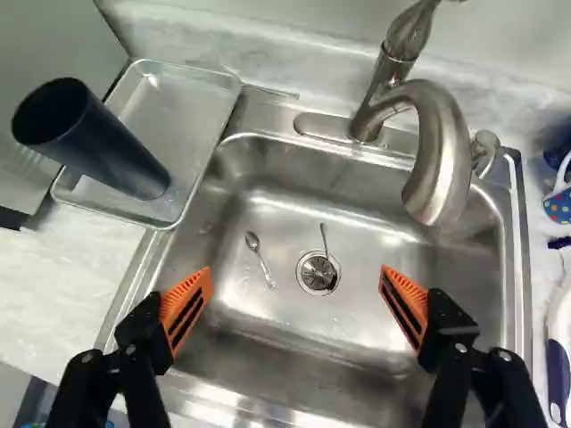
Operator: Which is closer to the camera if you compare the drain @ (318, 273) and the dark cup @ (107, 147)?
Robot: the dark cup
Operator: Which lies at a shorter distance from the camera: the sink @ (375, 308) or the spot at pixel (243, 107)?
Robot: the spot at pixel (243, 107)
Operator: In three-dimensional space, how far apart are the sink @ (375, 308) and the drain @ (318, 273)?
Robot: 15.8 cm
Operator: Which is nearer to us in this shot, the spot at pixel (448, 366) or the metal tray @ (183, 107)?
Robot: the spot at pixel (448, 366)
